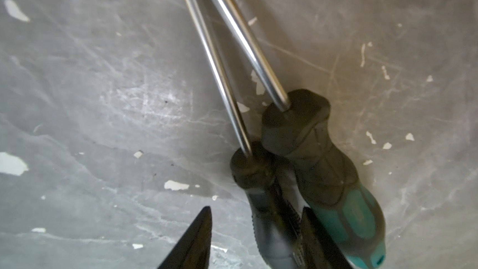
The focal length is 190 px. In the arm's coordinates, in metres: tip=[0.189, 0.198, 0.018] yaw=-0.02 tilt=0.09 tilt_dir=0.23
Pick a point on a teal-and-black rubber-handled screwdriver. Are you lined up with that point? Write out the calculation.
Teal-and-black rubber-handled screwdriver: pixel (343, 204)
Spot straight below the gripper: (251, 216)
Gap right in the image ≈ 0.037 m
Gap up in the image ≈ 0.021 m
Image right, in the arm's axes = (cos(yaw), sin(yaw)) = (cos(-0.02), sin(-0.02)) = (1.000, -0.020)
Image up, in the arm's axes = (-sin(yaw), cos(yaw)) = (0.020, 1.000)
Move = gap right · image right + gap up · image up = 0.037 · (1.000, -0.020) + 0.021 · (0.020, 1.000) = (0.037, 0.020) m
New position = tip + move = (0.189, 0.198) + (0.037, 0.020) = (0.226, 0.218) m
Distance to move = √(0.037² + 0.020²) = 0.042 m
Lined up (within 0.02 m)? 0.042 ≥ 0.02, so no
